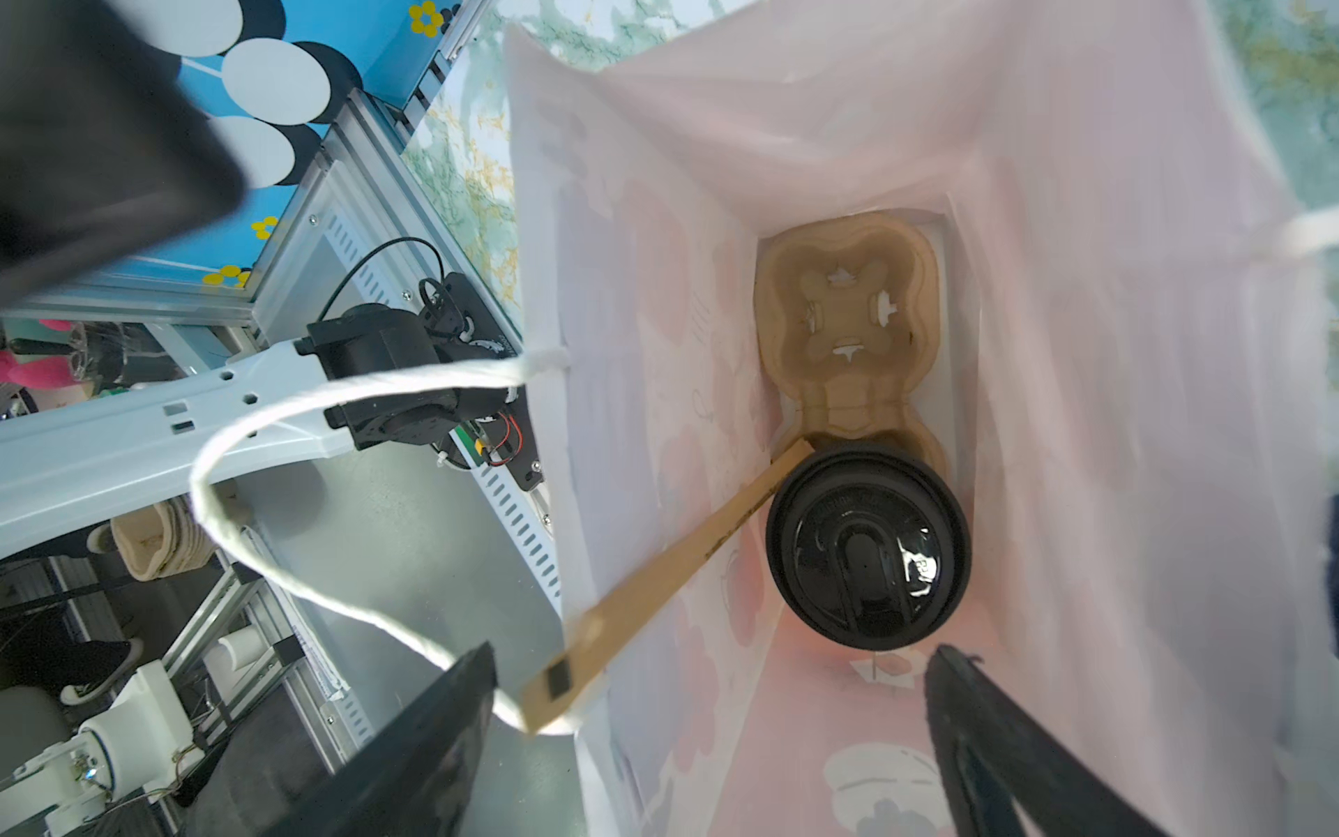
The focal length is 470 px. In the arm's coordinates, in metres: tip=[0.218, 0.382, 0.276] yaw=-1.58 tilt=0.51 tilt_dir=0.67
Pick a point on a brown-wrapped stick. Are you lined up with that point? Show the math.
Brown-wrapped stick: at (611, 623)
Spot straight below the gripper: (792, 502)
Gap right in the picture ~ -0.030 m
Gap up in the picture ~ -0.003 m
Picture right, in the arm's axes = (cos(yaw), sin(yaw)) = (cos(-1.58), sin(-1.58)) = (-0.009, -1.000)
Picture up, in the arm's axes = (-sin(yaw), cos(yaw)) = (1.000, -0.009)
Move = gap right * picture right + gap up * picture up = -0.030 * (-0.009, -1.000) + (-0.003) * (1.000, -0.009) = (-0.003, 0.030) m
Goal = tip + move = (0.218, 0.382) + (-0.003, 0.030) = (0.215, 0.412) m
Length of the move = sqrt((-0.003)**2 + 0.030**2) = 0.030 m
Lined up (within 0.02 m)? 0.030 >= 0.02, so no
